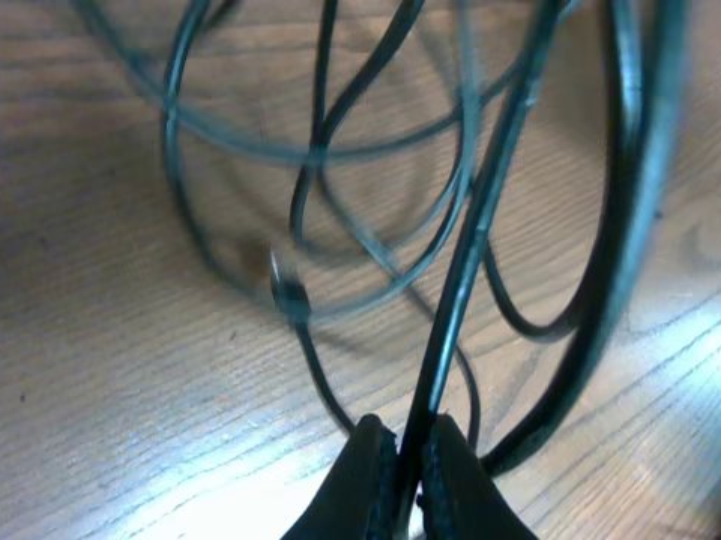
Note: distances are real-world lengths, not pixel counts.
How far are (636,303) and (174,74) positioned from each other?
0.997ft

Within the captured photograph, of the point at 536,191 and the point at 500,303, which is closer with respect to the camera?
the point at 500,303

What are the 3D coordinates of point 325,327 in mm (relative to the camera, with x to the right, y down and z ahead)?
(-16, 28, 237)

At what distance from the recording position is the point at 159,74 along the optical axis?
228 millimetres

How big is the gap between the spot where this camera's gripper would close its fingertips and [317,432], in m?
0.142

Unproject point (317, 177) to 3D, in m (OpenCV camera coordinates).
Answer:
(-0.021, -0.046, 0.247)

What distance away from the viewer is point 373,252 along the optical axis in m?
0.251

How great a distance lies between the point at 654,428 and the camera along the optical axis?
0.301 m

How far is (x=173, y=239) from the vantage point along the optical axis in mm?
220

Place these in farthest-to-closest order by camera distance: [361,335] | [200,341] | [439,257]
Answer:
[439,257] > [361,335] > [200,341]

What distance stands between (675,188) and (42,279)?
39.3 cm

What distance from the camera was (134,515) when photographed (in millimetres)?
199

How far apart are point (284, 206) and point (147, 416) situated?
0.354ft

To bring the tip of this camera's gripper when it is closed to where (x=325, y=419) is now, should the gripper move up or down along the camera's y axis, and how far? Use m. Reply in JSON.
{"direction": "down", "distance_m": 0.036}

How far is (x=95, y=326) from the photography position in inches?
8.05

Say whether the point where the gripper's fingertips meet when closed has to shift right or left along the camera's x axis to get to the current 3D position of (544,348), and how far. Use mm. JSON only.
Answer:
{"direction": "right", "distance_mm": 101}

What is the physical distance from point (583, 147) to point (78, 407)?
31.5 centimetres

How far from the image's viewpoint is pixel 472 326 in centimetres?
26.5

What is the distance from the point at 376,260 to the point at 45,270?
14.0 cm

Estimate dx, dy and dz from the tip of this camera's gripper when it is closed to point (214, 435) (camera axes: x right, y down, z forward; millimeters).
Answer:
(-70, 37, 118)

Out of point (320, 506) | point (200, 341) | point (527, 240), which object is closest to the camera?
point (320, 506)

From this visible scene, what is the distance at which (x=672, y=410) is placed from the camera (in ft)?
1.016

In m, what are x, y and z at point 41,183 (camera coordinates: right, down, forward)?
(-0.126, -0.034, 0.206)

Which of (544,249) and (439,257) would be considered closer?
(439,257)

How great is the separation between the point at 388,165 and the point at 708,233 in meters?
0.272

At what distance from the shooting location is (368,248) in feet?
0.821

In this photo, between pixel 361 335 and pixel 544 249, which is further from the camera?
pixel 544 249
